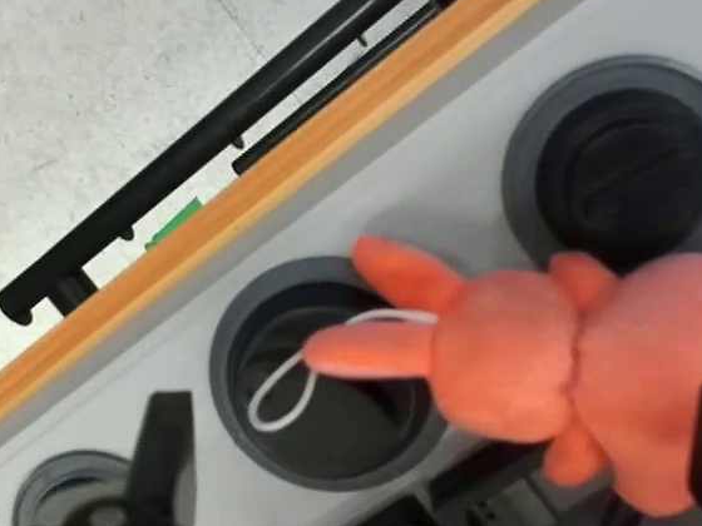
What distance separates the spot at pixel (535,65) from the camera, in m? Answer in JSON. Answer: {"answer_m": 0.20}
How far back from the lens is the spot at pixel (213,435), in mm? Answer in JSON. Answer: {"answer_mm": 227}
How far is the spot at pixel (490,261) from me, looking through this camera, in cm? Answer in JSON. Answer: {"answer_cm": 21}
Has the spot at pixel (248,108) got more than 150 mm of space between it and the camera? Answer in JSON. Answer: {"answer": true}
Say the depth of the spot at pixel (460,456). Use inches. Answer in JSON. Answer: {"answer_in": 9}
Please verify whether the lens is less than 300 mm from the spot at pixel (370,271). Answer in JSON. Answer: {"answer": true}
